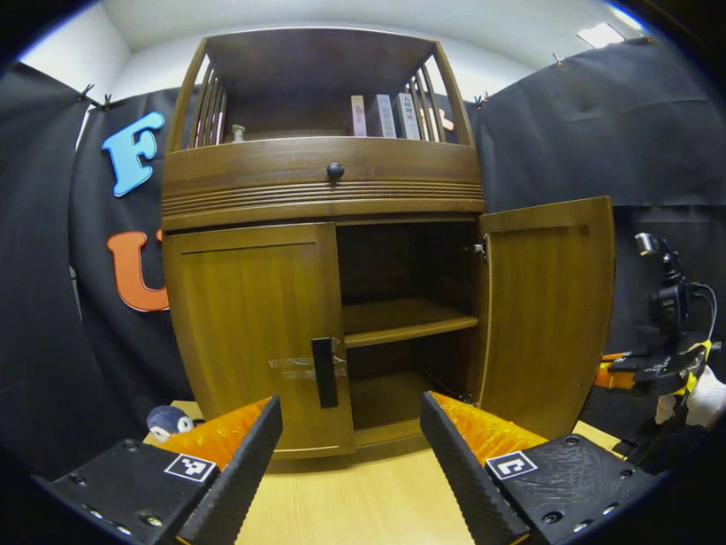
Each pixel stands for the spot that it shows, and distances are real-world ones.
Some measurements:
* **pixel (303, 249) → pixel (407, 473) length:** 22.5 inches
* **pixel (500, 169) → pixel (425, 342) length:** 37.3 inches
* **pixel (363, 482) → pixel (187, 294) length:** 22.1 inches
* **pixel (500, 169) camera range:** 43.7 inches
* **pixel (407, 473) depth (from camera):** 18.3 inches
